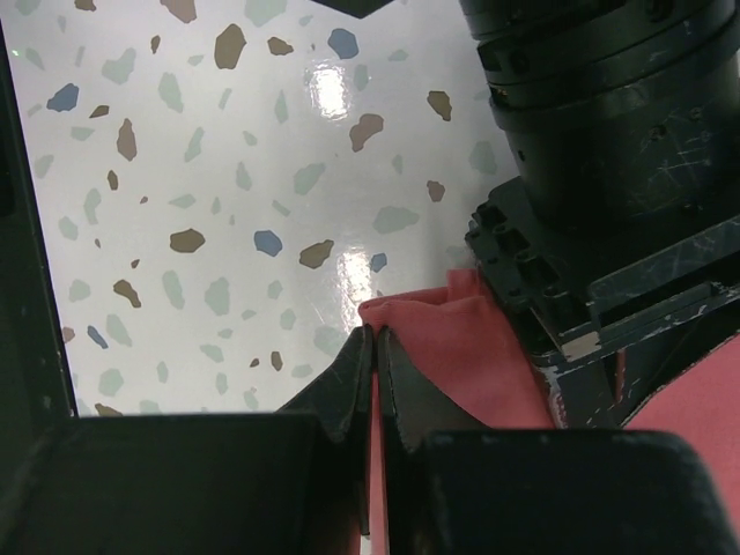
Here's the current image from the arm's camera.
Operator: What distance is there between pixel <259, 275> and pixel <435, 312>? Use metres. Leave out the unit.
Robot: 0.117
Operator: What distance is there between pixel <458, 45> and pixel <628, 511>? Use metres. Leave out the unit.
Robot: 0.208
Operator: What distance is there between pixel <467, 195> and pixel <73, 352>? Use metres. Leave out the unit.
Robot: 0.236
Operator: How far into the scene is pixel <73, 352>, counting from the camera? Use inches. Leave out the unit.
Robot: 10.2
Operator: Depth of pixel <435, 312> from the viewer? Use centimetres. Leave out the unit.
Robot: 14.4
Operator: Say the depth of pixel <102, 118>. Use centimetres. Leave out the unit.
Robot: 23.8
